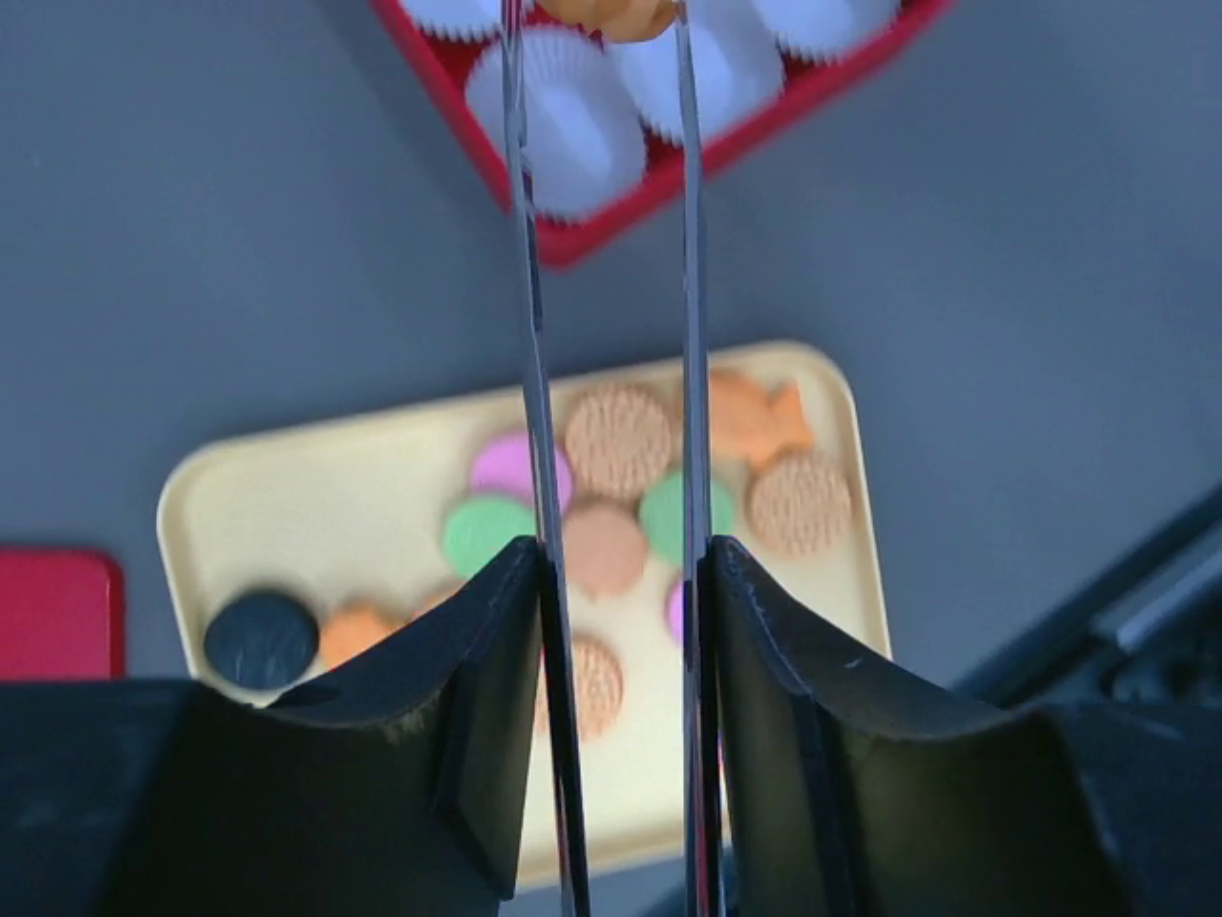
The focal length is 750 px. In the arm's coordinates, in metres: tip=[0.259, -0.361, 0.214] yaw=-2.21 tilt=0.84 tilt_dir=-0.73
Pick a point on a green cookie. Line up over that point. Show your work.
Green cookie: at (485, 520)
Going straight down, the gripper lands at: (587, 490)
Error right in the image ≈ -0.044 m
Error up in the image ≈ -0.013 m
Image right, in the arm's axes = (cos(yaw), sin(yaw)) = (cos(-2.21), sin(-2.21)) = (-0.597, -0.803)
Image up, in the arm's axes = (-sin(yaw), cos(yaw)) = (0.803, -0.597)
Move = error right × image right + error up × image up = -0.044 × (-0.597, -0.803) + (-0.013) × (0.803, -0.597) = (0.016, 0.043) m
Target = tip + move = (0.259, -0.361) + (0.016, 0.043) = (0.275, -0.318) m
Length of the move = √(0.016² + 0.043²) = 0.046 m
Lined up before moving (within 0.02 m)? 0.046 ≥ 0.02, so no
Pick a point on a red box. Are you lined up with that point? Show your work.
Red box: at (642, 201)
Going straight down, the gripper lands at: (587, 490)
Error right in the image ≈ 0.020 m
Error up in the image ≈ 0.115 m
Image right, in the arm's axes = (cos(yaw), sin(yaw)) = (cos(-2.21), sin(-2.21)) = (-0.597, -0.803)
Image up, in the arm's axes = (-sin(yaw), cos(yaw)) = (0.803, -0.597)
Move = error right × image right + error up × image up = 0.020 × (-0.597, -0.803) + 0.115 × (0.803, -0.597) = (0.080, -0.085) m
Target = tip + move = (0.259, -0.361) + (0.080, -0.085) = (0.339, -0.446) m
Length of the move = √(0.080² + (-0.085)²) = 0.117 m
Lined up (within 0.02 m)? 0.117 ≥ 0.02, so no
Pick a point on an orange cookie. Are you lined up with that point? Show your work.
Orange cookie: at (799, 501)
Going straight down, the gripper lands at: (587, 490)
Error right in the image ≈ 0.096 m
Error up in the image ≈ -0.006 m
Image right, in the arm's axes = (cos(yaw), sin(yaw)) = (cos(-2.21), sin(-2.21)) = (-0.597, -0.803)
Image up, in the arm's axes = (-sin(yaw), cos(yaw)) = (0.803, -0.597)
Move = error right × image right + error up × image up = 0.096 × (-0.597, -0.803) + (-0.006) × (0.803, -0.597) = (-0.062, -0.074) m
Target = tip + move = (0.259, -0.361) + (-0.062, -0.074) = (0.197, -0.435) m
Length of the move = √((-0.062)² + (-0.074)²) = 0.097 m
Lined up (within 0.02 m)? 0.097 ≥ 0.02, so no
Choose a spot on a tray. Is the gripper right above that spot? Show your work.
Tray: at (329, 511)
Going straight down, the gripper lands at: (587, 490)
Error right in the image ≈ -0.114 m
Error up in the image ≈ -0.009 m
Image right, in the arm's axes = (cos(yaw), sin(yaw)) = (cos(-2.21), sin(-2.21)) = (-0.597, -0.803)
Image up, in the arm's axes = (-sin(yaw), cos(yaw)) = (0.803, -0.597)
Move = error right × image right + error up × image up = -0.114 × (-0.597, -0.803) + (-0.009) × (0.803, -0.597) = (0.061, 0.097) m
Target = tip + move = (0.259, -0.361) + (0.061, 0.097) = (0.320, -0.264) m
Length of the move = √(0.061² + 0.097²) = 0.115 m
Lined up (within 0.02 m)? 0.115 ≥ 0.02, so no
